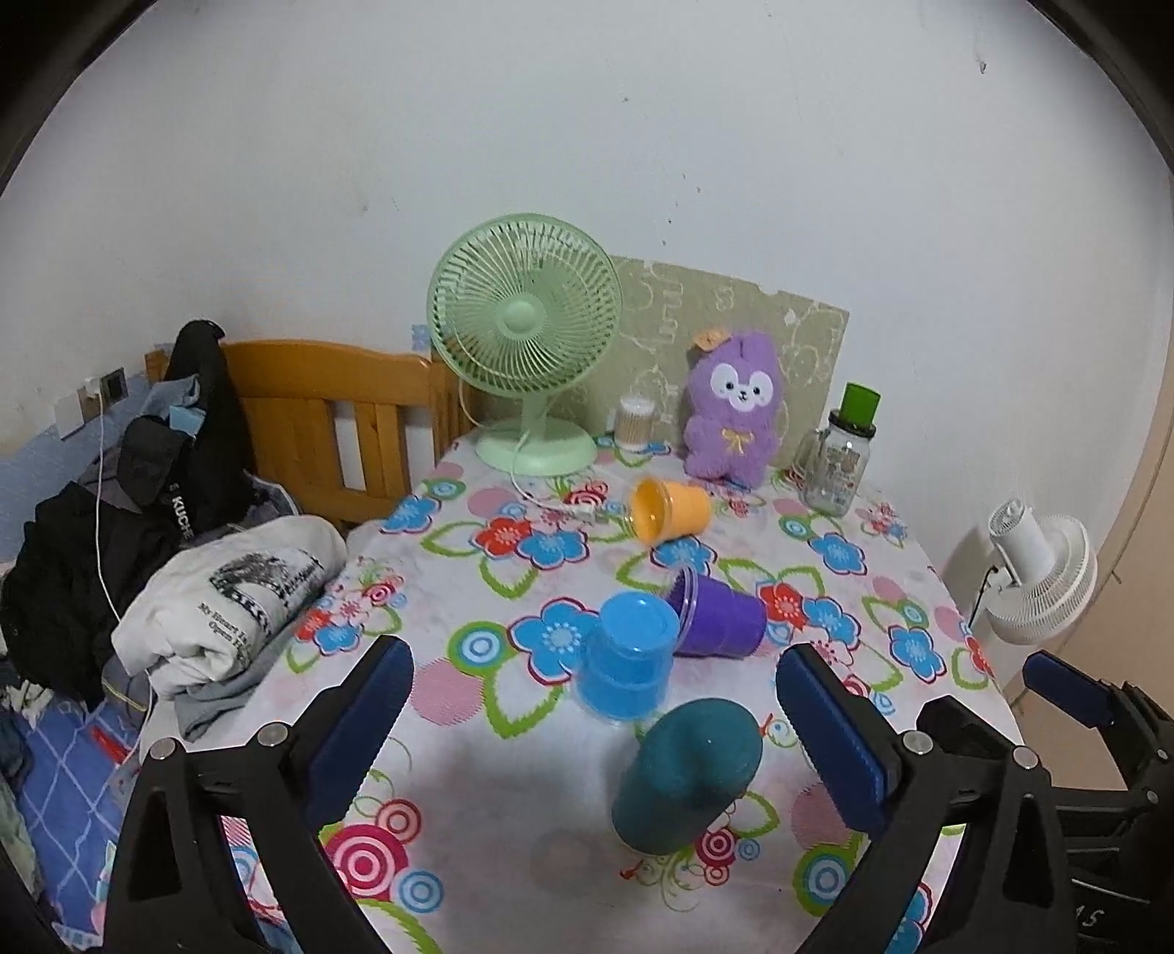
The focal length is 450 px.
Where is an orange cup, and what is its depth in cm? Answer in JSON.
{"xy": [670, 508], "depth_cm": 44.6}
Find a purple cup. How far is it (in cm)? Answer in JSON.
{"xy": [716, 613], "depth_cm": 32.6}
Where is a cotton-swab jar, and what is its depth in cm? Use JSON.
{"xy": [633, 423], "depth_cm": 66.8}
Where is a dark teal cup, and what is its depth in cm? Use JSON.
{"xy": [687, 778], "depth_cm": 16.9}
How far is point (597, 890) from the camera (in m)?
0.194
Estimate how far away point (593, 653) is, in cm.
29.2
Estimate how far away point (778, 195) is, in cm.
49.6
